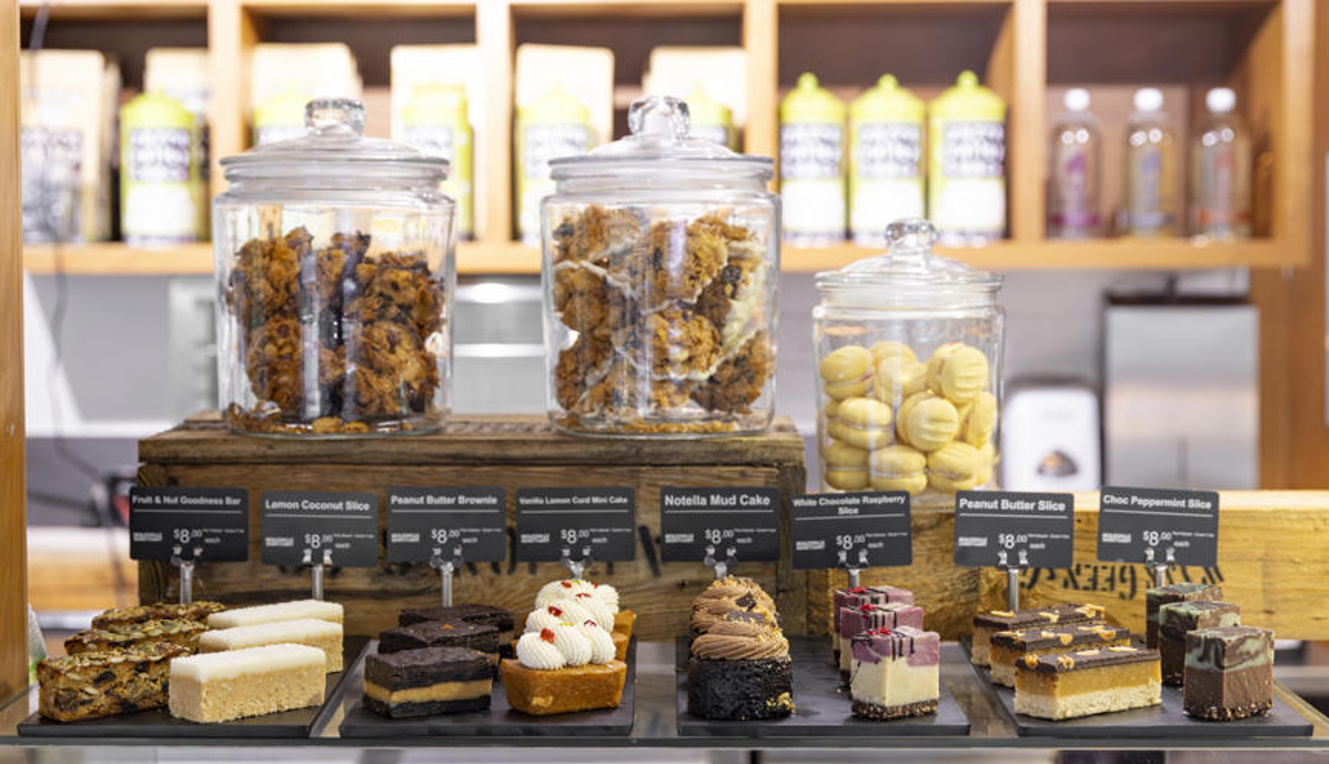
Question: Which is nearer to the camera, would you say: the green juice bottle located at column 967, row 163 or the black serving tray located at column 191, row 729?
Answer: The nearer one is the black serving tray.

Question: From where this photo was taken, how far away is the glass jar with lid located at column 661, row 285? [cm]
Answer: The camera is 157.2 cm from the glass jar with lid located at column 661, row 285.

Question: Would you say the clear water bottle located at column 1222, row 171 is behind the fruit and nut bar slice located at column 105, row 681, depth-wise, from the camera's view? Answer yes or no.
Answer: yes

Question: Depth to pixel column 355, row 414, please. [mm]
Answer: Depth: 1611 mm.

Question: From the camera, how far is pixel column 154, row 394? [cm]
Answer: I'd say 299.7 cm.

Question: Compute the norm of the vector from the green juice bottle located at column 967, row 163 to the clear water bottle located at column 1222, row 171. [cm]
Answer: About 34.9 cm, straight-line.

